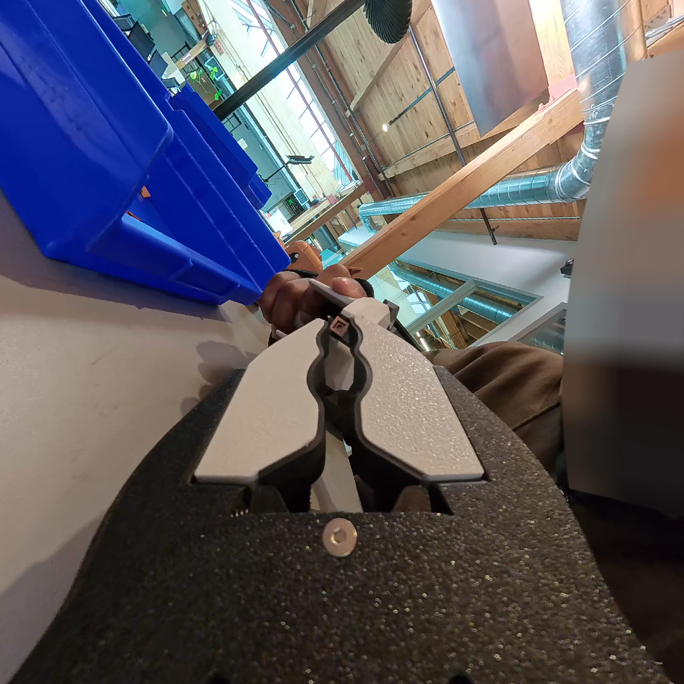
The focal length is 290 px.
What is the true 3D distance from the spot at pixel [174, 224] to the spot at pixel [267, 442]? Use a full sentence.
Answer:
As the crow flies, the spot at pixel [174, 224] to the spot at pixel [267, 442] is 0.380 m.
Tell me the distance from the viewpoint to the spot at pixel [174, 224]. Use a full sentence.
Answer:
Along the camera's viewing axis, the spot at pixel [174, 224] is 0.354 m out.
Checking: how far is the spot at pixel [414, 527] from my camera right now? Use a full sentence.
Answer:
The spot at pixel [414, 527] appears at a camera distance of 0.051 m.
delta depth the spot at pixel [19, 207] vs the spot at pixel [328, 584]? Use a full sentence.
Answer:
Relative to the spot at pixel [328, 584], the spot at pixel [19, 207] is further back by 0.118 m.
